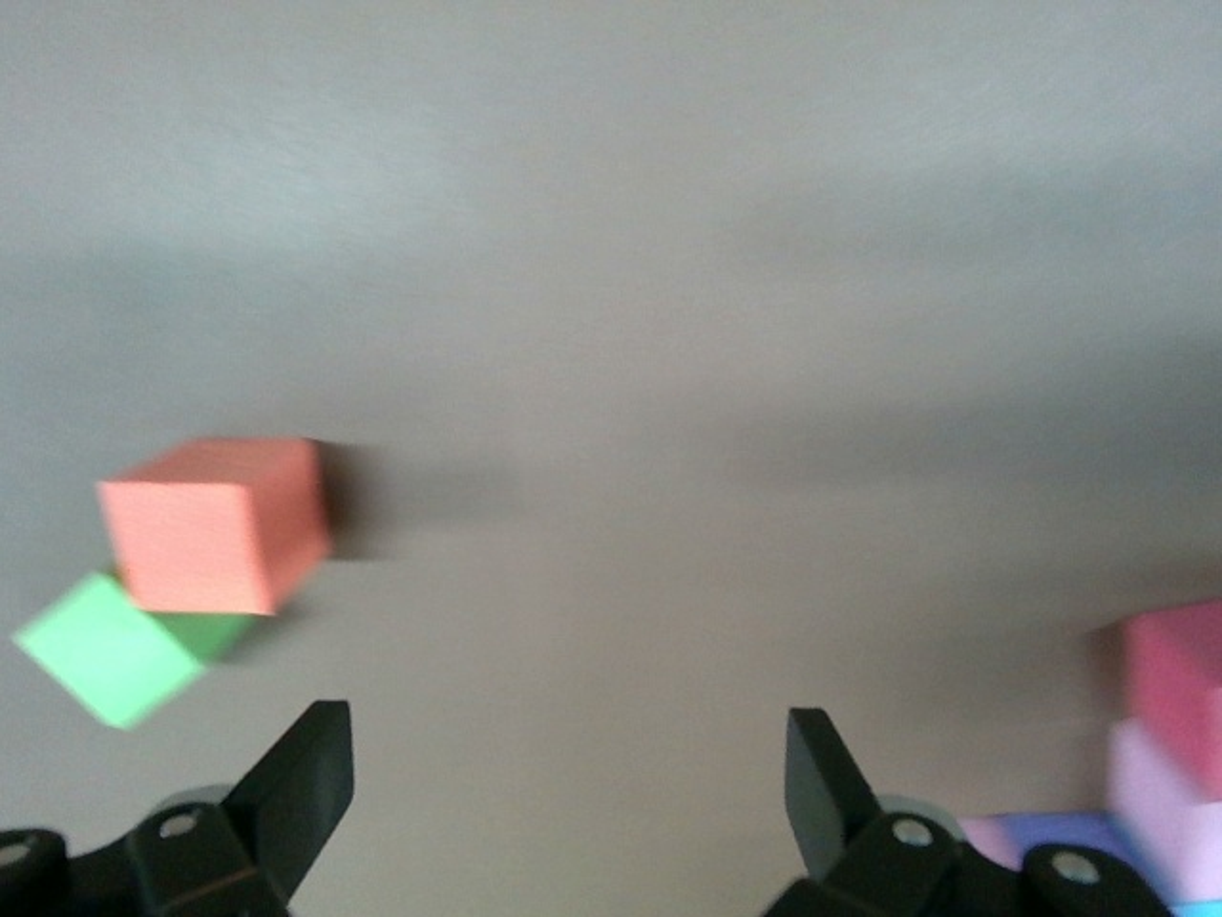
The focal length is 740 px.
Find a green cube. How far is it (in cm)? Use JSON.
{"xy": [107, 652], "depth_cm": 32.9}
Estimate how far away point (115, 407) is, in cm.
35.2
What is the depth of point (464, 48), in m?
0.29
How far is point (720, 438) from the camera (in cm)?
34.2
